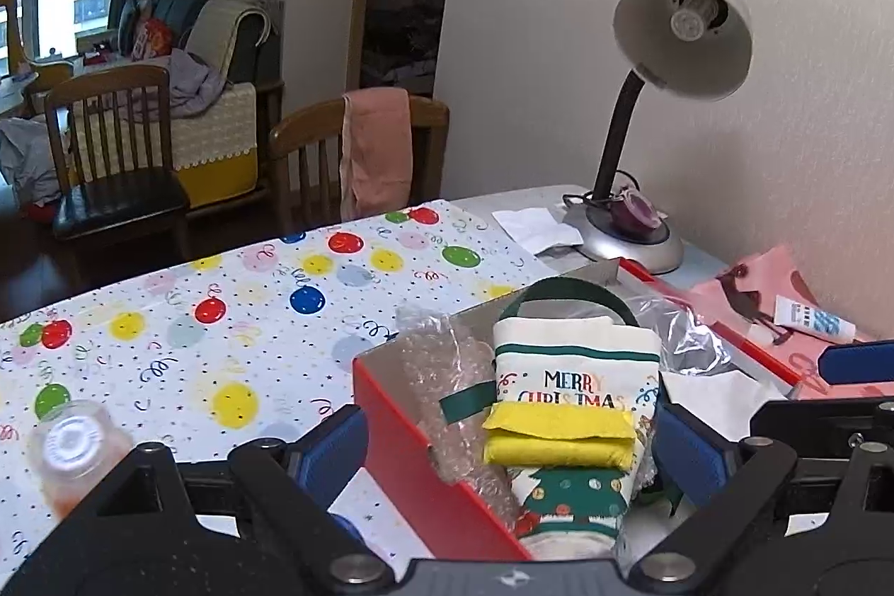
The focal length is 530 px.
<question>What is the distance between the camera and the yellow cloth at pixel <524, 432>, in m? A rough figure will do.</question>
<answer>0.29 metres</answer>
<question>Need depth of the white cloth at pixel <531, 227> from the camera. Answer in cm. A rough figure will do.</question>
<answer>72 centimetres</answer>
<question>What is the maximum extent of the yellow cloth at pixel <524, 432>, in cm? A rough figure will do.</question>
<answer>8 centimetres</answer>
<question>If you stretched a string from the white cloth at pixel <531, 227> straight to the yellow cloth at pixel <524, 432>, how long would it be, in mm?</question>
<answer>457 millimetres</answer>
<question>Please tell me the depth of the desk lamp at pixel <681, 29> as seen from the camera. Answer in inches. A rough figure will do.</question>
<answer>18 inches</answer>
